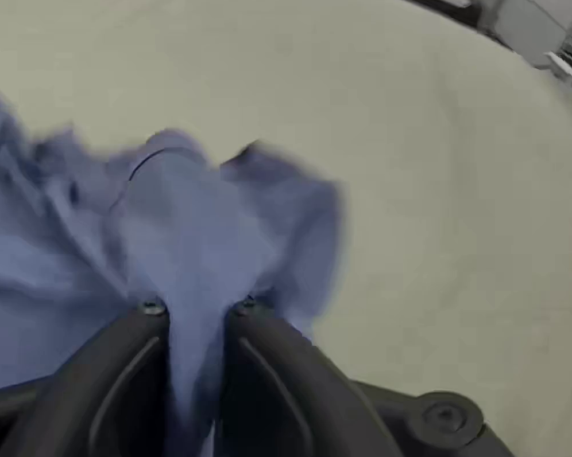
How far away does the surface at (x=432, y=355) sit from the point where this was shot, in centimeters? 21.3 centimeters.
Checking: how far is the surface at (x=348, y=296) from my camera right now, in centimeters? 21.8 centimeters.
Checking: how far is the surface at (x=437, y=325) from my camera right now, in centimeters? 22.6 centimeters.
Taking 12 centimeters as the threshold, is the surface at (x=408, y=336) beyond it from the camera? Yep.
